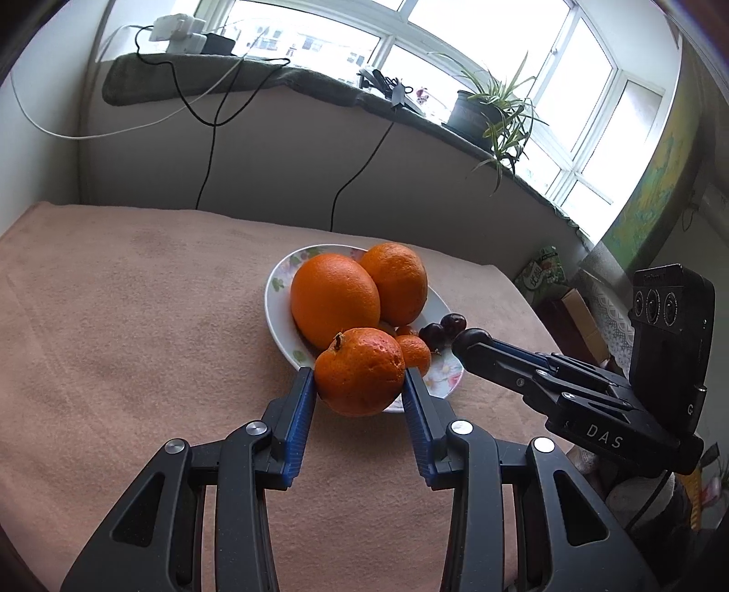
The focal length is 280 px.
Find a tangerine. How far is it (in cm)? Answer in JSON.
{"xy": [360, 371], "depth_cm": 10.5}
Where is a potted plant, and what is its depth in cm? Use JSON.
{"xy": [492, 109], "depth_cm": 41.2}
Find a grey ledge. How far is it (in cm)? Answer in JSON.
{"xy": [274, 78], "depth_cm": 29.1}
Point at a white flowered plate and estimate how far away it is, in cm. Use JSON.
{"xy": [278, 310], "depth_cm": 19.8}
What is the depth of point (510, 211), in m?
0.619
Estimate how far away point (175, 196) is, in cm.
36.5
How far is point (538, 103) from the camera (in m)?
1.065
